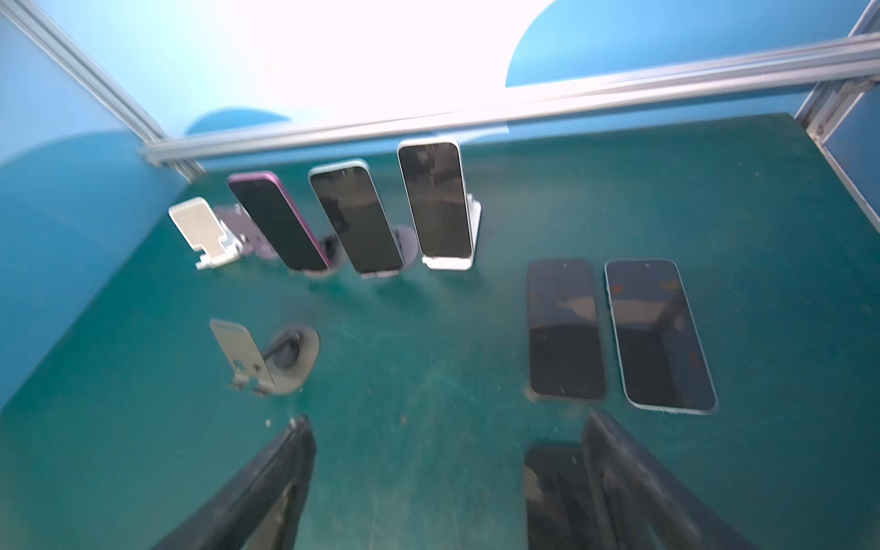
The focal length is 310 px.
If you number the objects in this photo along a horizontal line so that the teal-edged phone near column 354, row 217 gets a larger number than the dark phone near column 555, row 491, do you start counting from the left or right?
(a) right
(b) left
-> (a) right
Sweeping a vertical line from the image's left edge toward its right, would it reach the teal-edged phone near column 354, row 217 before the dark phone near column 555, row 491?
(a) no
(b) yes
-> (b) yes
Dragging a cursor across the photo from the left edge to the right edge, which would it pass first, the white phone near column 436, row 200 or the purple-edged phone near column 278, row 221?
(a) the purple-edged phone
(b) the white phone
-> (a) the purple-edged phone
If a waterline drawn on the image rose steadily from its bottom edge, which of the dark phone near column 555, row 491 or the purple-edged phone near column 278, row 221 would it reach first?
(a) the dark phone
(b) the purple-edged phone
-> (a) the dark phone
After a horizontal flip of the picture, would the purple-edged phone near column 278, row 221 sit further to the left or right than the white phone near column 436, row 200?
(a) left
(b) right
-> (b) right
